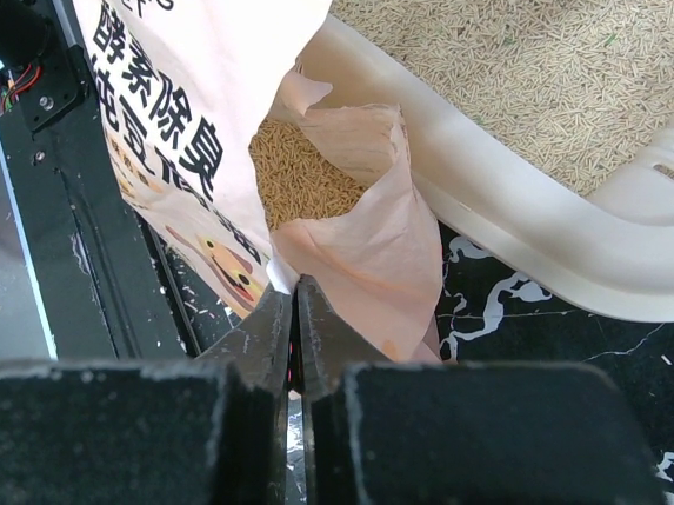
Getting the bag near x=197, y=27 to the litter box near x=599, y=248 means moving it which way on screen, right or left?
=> Right.
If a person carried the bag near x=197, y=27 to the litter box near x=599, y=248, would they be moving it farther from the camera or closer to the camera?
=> Farther.
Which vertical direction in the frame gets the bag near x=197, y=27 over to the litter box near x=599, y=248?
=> Down.
